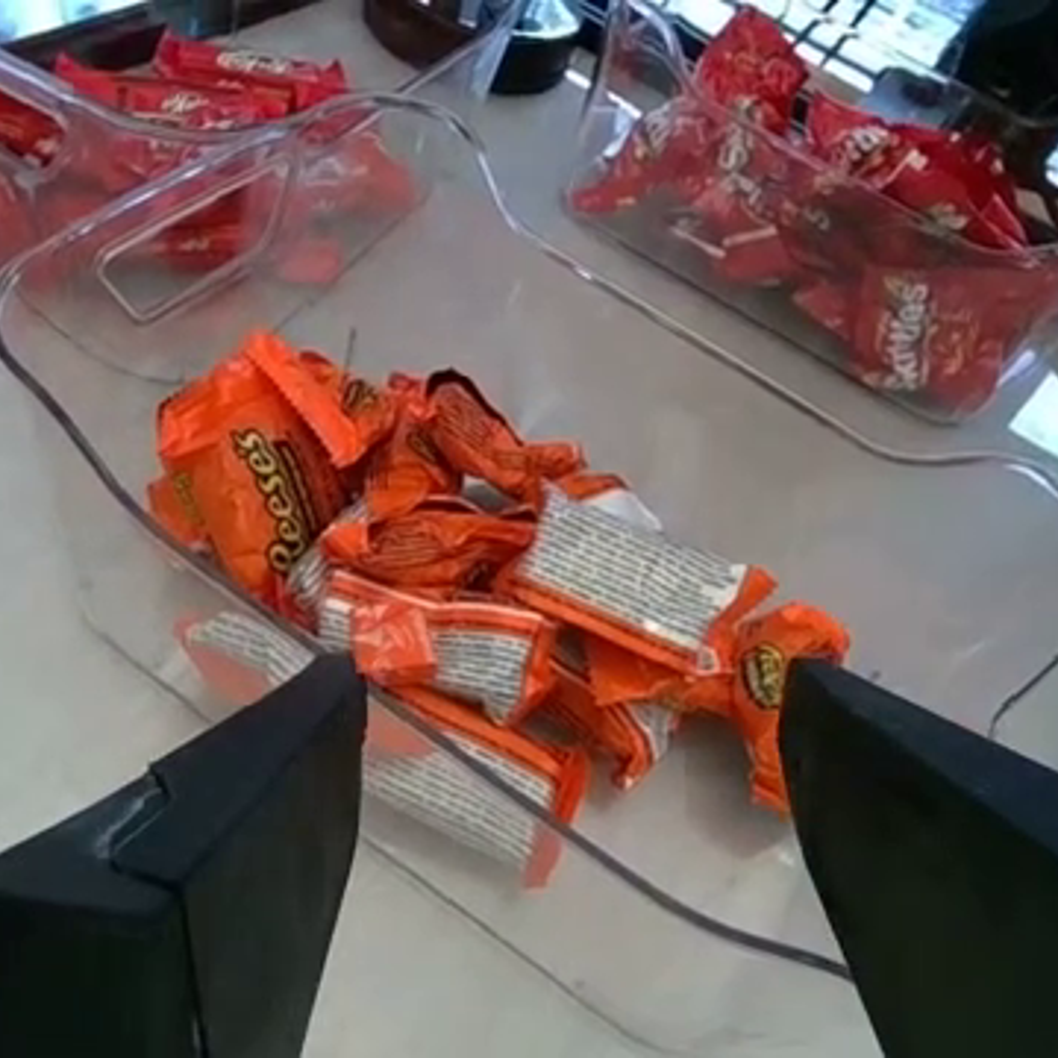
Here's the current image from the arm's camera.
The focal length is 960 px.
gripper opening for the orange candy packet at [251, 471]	1.6 inches
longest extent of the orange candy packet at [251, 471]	2.3 inches
